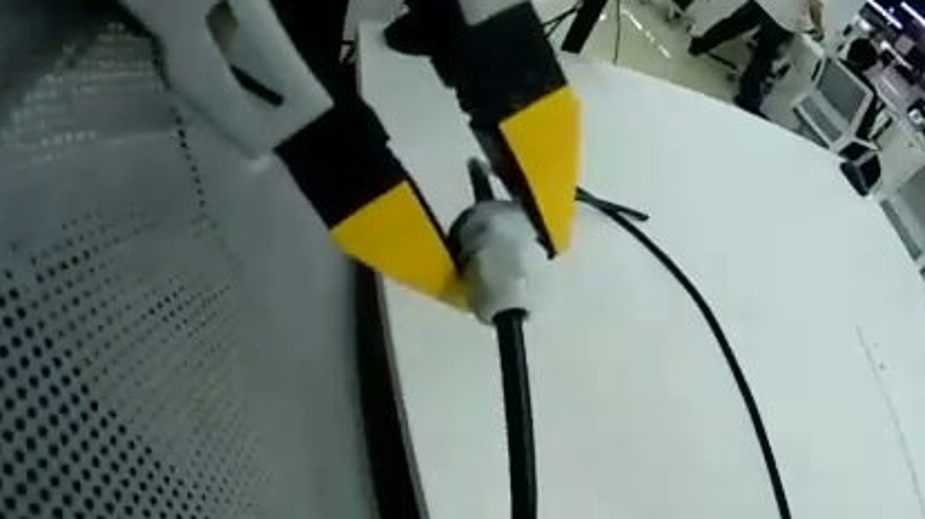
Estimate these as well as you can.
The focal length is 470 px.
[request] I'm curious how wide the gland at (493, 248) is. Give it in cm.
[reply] 2.1 cm.
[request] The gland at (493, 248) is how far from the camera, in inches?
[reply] 4.5 in.
